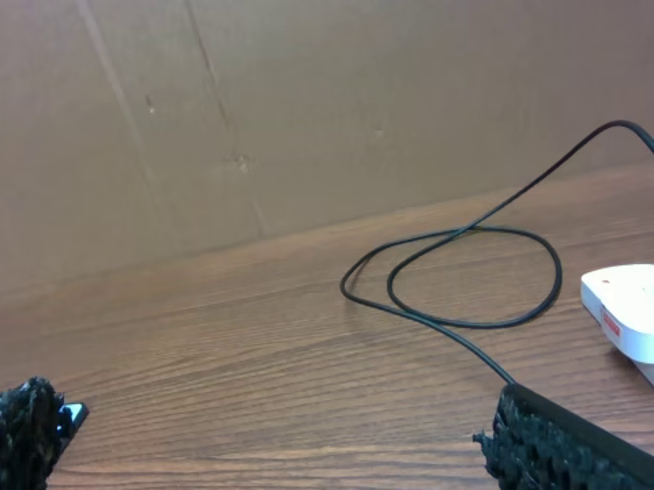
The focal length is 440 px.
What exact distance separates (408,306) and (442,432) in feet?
0.46

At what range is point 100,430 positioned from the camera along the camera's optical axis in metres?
0.37

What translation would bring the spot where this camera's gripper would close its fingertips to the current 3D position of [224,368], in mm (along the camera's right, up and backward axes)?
(-87, -81, -311)

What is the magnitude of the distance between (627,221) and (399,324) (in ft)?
0.82

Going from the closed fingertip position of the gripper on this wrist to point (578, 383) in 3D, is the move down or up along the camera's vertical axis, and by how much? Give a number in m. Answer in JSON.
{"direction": "down", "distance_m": 0.056}

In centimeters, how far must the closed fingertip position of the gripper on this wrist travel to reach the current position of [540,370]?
27.9

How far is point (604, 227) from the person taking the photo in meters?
0.45

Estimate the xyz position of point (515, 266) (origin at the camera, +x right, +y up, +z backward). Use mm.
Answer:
(176, -20, -434)

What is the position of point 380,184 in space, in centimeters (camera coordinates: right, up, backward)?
(7.0, 8.1, -60.0)

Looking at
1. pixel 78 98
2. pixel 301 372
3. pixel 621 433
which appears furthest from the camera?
pixel 78 98

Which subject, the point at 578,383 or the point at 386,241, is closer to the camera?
the point at 578,383

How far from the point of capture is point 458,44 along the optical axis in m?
0.52

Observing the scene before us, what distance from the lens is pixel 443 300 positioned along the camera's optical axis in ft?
1.36

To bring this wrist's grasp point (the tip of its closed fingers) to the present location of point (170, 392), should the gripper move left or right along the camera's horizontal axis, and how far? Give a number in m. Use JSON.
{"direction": "left", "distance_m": 0.134}

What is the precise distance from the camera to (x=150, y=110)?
57.8cm

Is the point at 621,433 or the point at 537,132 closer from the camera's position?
the point at 621,433

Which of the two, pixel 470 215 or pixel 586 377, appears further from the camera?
pixel 470 215

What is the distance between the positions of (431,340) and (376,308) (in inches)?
2.81

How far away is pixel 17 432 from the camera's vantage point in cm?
7.3

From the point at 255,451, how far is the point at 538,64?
50.7 centimetres

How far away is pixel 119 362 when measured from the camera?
45.6 centimetres

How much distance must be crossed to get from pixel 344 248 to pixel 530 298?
0.747 feet

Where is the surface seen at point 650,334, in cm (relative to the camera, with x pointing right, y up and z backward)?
(18.4, -5.1, -27.1)

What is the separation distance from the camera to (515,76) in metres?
0.53

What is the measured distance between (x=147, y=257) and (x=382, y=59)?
1.469 ft

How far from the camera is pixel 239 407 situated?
35.6 cm

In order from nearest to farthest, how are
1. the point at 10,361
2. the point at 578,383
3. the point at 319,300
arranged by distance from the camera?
the point at 578,383 → the point at 319,300 → the point at 10,361
